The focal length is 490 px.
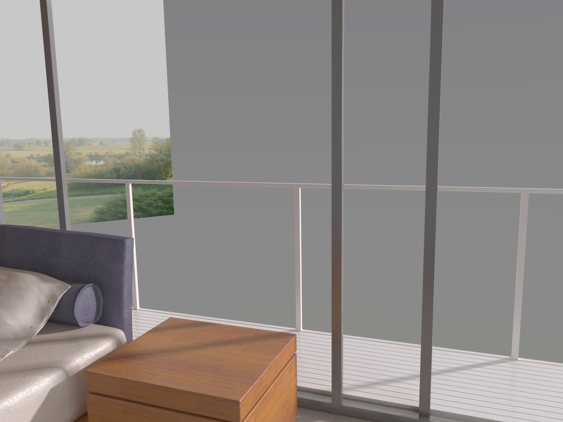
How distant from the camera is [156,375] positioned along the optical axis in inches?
68.2

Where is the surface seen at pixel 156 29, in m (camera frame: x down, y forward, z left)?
(-8.09, 21.77, 5.59)

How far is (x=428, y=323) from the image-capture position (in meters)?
2.26

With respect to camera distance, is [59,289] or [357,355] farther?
[357,355]

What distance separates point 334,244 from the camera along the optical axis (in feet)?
7.64

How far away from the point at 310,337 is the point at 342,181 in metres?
1.36

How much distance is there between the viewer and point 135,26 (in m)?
21.3

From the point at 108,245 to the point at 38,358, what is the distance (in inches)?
23.2

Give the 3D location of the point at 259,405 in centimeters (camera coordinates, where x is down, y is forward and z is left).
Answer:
(68, 171, 8)

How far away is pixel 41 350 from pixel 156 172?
2136cm

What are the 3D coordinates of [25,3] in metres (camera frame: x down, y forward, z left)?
(-8.18, 19.16, 10.08)

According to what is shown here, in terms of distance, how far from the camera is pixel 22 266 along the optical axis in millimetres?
2455

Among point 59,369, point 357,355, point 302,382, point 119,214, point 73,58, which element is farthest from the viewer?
point 119,214

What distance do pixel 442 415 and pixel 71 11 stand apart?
866 inches

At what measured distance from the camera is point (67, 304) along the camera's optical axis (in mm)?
2134

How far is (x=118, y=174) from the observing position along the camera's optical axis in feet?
71.4

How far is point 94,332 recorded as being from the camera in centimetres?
212

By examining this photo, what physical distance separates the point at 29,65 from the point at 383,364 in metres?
20.9

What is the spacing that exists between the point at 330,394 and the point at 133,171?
20.9 meters

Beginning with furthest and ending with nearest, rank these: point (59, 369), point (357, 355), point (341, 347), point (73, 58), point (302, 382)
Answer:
point (73, 58)
point (357, 355)
point (302, 382)
point (341, 347)
point (59, 369)

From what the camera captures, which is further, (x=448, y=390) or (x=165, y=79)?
(x=165, y=79)

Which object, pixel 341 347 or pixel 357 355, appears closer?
pixel 341 347

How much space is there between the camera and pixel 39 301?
83.3 inches
